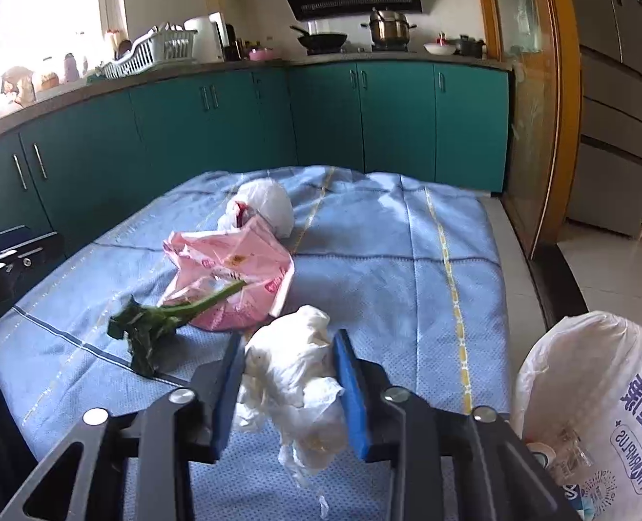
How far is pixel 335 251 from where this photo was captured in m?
0.301

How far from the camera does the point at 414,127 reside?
1475 millimetres

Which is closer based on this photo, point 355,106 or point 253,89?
point 253,89

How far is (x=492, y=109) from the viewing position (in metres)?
1.262

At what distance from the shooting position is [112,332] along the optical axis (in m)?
0.177

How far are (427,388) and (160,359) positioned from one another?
191mm

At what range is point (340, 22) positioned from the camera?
1597mm

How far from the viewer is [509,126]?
1280 millimetres

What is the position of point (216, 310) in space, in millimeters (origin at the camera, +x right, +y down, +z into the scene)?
(-78, 38, 215)

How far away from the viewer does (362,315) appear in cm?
22.7

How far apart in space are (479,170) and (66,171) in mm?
1826

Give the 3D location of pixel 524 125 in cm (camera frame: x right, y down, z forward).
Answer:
(99.0, -63.9, 108.9)

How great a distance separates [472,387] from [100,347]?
292 millimetres

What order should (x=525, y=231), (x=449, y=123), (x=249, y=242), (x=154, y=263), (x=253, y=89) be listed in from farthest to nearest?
(x=449, y=123), (x=253, y=89), (x=525, y=231), (x=154, y=263), (x=249, y=242)

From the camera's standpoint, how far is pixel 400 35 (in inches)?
53.62

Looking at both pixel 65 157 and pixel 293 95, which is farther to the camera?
pixel 293 95

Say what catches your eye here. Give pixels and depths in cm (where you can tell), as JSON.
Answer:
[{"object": "green vegetable stalk", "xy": [169, 318], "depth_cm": 19.8}, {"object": "blue cloth", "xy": [393, 264], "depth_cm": 27.6}, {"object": "knotted white bag", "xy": [266, 208]}, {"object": "white bin bag", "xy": [613, 386]}, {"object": "crumpled white tissue wad", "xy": [291, 376], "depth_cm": 10.5}, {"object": "pink plastic bag", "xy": [232, 274], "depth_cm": 23.1}]

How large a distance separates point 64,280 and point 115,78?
65.0 centimetres
